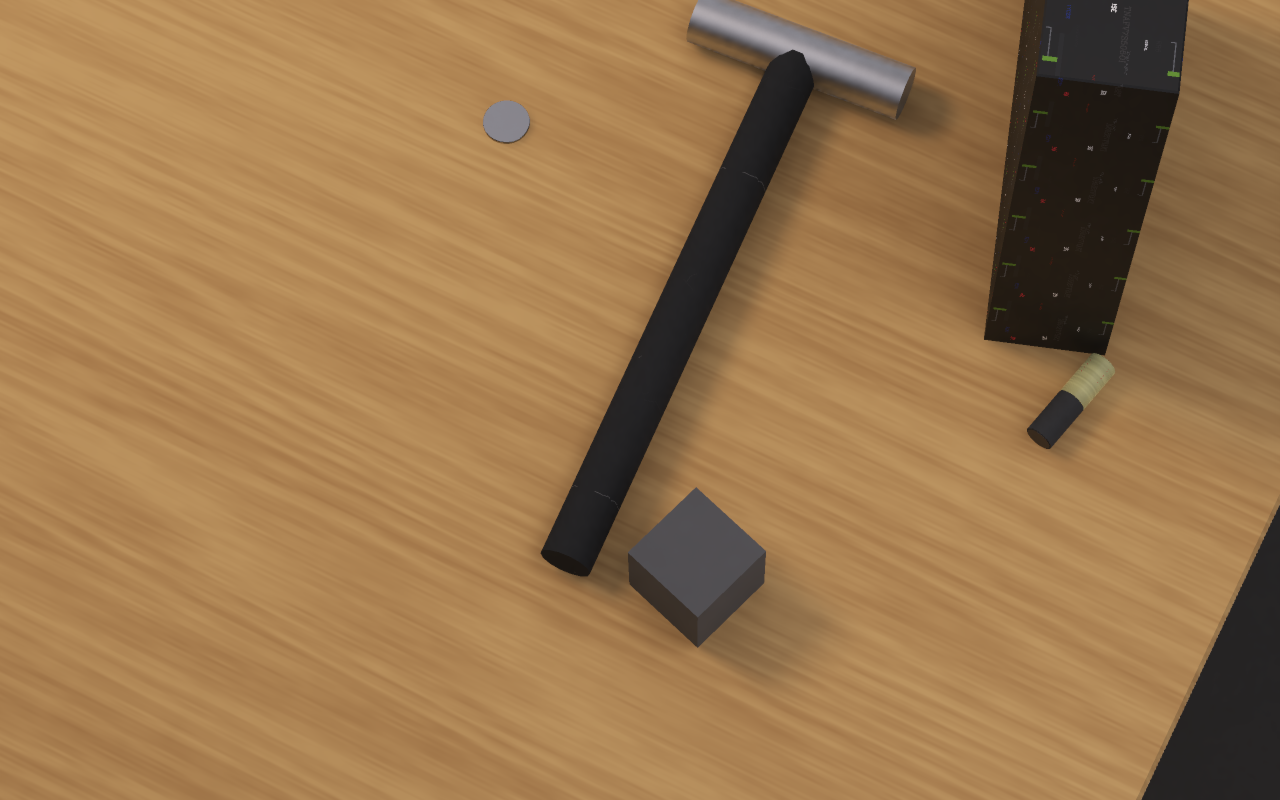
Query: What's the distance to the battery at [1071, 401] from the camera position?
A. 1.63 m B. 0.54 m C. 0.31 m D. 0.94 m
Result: A.
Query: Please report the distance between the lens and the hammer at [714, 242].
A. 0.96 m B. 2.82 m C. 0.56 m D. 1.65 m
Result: D.
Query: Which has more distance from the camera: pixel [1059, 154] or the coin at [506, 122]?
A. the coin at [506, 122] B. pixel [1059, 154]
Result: A.
